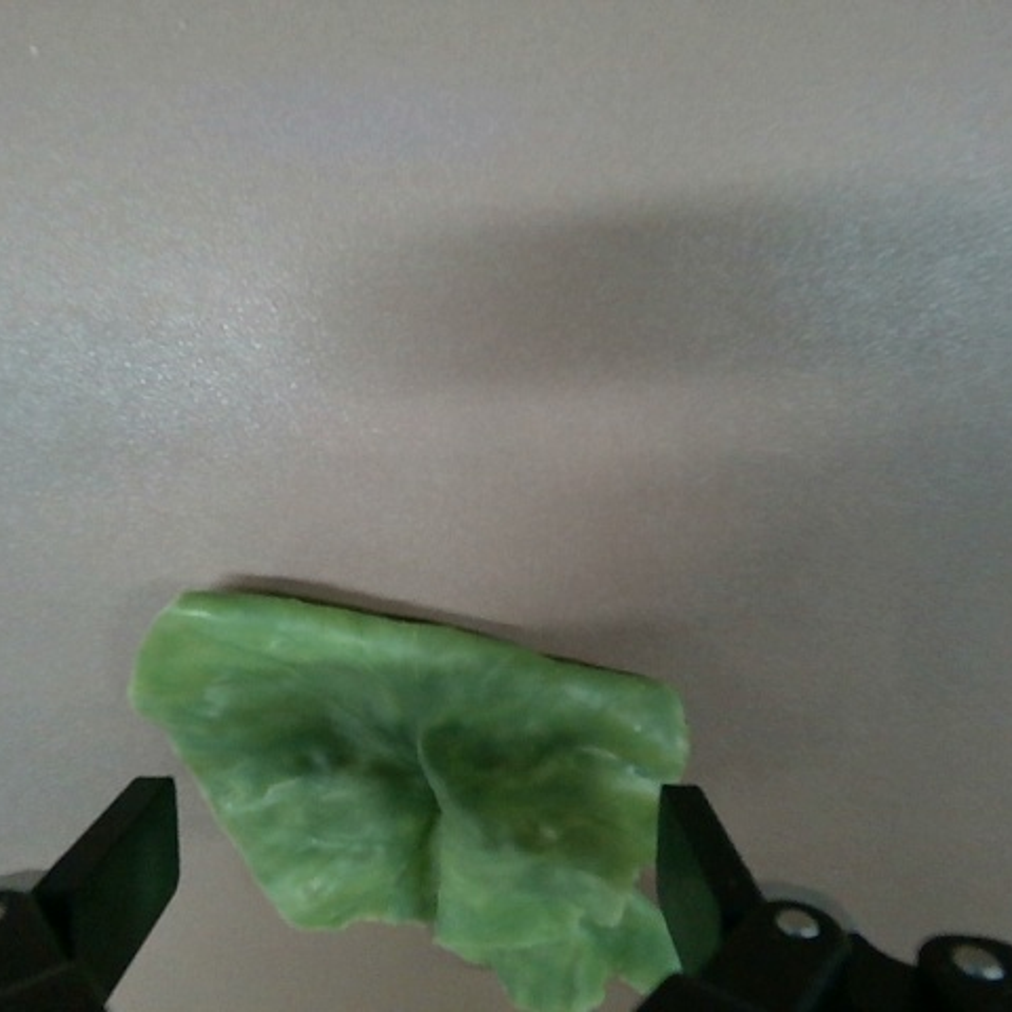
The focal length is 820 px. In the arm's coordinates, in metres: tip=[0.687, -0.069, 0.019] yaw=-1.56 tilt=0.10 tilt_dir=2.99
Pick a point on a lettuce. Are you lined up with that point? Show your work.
Lettuce: at (424, 770)
Going straight down, the gripper lands at: (424, 787)
Offset right in the image ≈ 0.000 m
Offset up in the image ≈ 0.003 m
Image right, in the arm's axes = (cos(yaw), sin(yaw)) = (cos(-1.56), sin(-1.56)) = (0.011, -1.000)
Image up, in the arm's axes = (-sin(yaw), cos(yaw)) = (1.000, 0.011)
Move = offset right · image right + offset up · image up = 0.000 · (0.011, -1.000) + 0.003 · (1.000, 0.011) = (0.003, 0.000) m
Goal = tip + move = (0.687, -0.069) + (0.003, 0.000) = (0.690, -0.069) m
Distance to move = √(0.003² + 0.000²) = 0.003 m
Lined up (within 0.02 m)? 0.003 < 0.02, so yes
